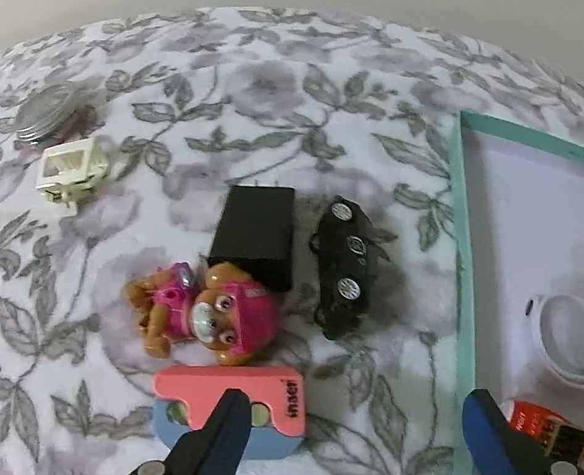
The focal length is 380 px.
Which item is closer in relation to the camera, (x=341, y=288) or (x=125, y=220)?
(x=341, y=288)

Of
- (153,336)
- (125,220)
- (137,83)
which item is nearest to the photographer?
(153,336)

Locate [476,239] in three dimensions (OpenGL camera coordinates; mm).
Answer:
(111, 1, -212)

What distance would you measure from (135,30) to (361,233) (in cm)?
42.4

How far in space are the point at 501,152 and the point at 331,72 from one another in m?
0.15

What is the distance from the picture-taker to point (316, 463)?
0.493 feet

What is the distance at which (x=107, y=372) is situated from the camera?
0.583ft

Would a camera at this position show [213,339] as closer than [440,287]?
Yes

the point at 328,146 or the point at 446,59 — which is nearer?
the point at 328,146

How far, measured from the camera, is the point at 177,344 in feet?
0.61

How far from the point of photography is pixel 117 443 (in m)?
0.16

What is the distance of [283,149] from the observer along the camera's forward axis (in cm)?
26.1

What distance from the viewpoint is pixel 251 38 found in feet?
1.19

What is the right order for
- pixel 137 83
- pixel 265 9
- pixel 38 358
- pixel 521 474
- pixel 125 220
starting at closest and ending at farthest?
pixel 521 474 < pixel 38 358 < pixel 125 220 < pixel 137 83 < pixel 265 9

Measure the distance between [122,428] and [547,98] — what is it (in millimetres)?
451

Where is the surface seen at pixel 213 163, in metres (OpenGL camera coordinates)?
(-0.055, 0.051, -0.256)

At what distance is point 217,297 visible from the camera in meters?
0.17

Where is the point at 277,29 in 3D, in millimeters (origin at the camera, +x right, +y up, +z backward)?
(-24, 228, -373)

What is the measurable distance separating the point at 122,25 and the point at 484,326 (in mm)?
546

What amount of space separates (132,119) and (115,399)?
0.734 feet

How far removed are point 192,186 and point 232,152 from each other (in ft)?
0.12

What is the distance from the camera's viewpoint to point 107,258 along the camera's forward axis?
21.7cm

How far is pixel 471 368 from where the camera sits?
0.14m
